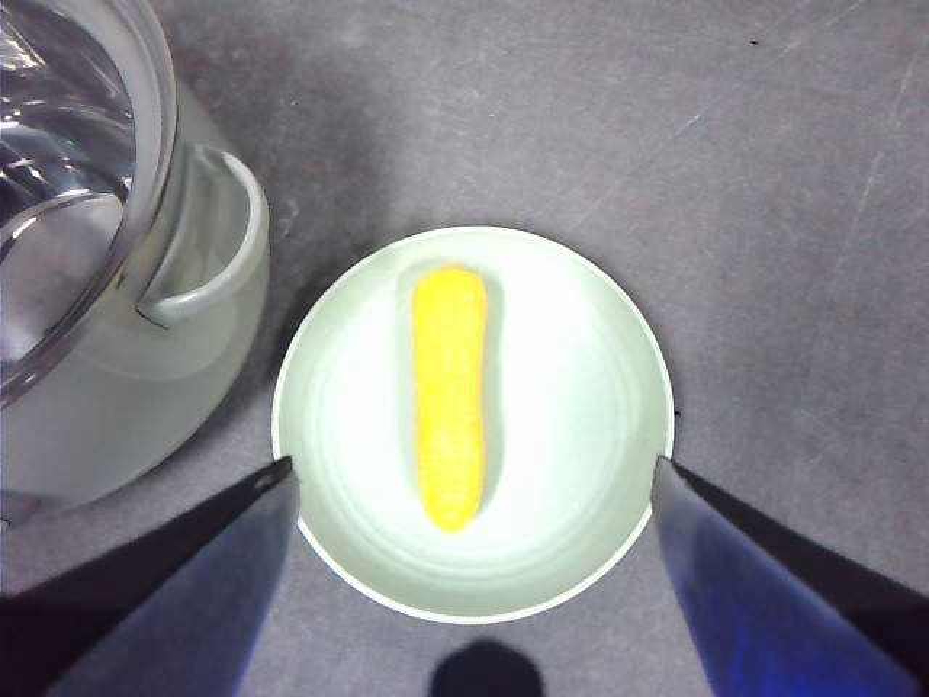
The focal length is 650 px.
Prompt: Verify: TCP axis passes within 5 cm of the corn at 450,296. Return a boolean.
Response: true

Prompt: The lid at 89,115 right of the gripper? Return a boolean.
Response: false

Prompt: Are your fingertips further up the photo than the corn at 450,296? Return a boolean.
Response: false

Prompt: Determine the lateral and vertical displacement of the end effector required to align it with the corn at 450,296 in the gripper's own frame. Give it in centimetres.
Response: left by 1.2 cm, down by 2.4 cm

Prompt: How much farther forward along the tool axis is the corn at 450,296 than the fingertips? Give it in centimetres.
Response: 20.1 cm

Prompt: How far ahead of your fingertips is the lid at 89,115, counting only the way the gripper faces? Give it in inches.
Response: 9.9 in

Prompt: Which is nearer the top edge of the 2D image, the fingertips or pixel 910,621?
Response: the fingertips

